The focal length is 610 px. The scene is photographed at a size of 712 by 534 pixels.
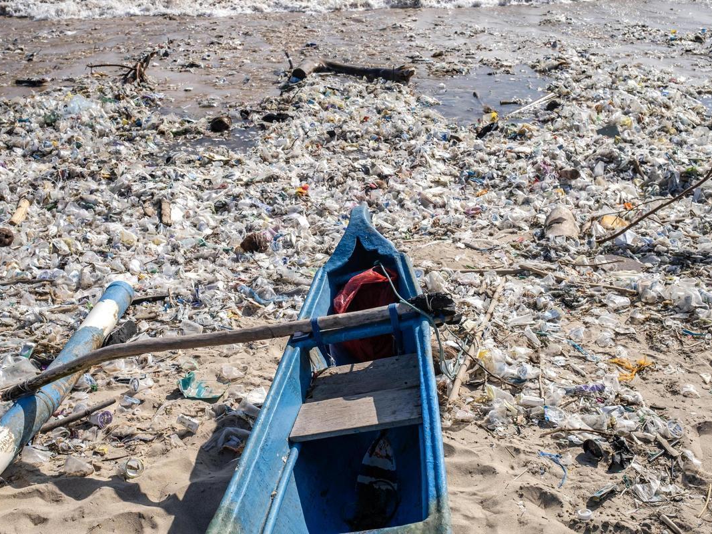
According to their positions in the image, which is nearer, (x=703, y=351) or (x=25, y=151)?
(x=703, y=351)

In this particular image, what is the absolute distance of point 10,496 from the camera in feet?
11.4

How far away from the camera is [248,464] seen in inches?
114

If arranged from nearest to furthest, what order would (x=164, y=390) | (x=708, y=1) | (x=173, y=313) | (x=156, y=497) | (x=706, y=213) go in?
(x=156, y=497), (x=164, y=390), (x=173, y=313), (x=706, y=213), (x=708, y=1)

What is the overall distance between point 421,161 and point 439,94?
3.45 metres

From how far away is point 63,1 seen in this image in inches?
726

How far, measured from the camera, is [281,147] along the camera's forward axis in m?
8.40

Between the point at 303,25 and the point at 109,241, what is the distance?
12.0m

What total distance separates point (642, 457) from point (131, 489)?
9.87 ft

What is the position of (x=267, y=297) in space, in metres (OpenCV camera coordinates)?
(-0.80, 0.27, 5.46)

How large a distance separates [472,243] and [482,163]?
2.02 metres

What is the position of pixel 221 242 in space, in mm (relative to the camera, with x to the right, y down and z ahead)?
(-1410, -256, 6354)

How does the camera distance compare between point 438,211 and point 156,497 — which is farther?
point 438,211

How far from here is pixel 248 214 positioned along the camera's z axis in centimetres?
678

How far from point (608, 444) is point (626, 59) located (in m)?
10.9

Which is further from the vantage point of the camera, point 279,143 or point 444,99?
point 444,99

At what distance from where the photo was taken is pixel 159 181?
24.3ft

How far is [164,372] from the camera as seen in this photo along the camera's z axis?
4.57 m

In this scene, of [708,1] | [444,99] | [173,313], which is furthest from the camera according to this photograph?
[708,1]

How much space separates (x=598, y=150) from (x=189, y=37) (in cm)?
1094

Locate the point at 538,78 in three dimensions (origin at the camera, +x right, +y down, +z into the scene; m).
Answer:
(3.44, -3.56, 11.55)

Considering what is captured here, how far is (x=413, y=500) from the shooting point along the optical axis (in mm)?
3156

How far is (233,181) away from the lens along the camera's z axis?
294 inches
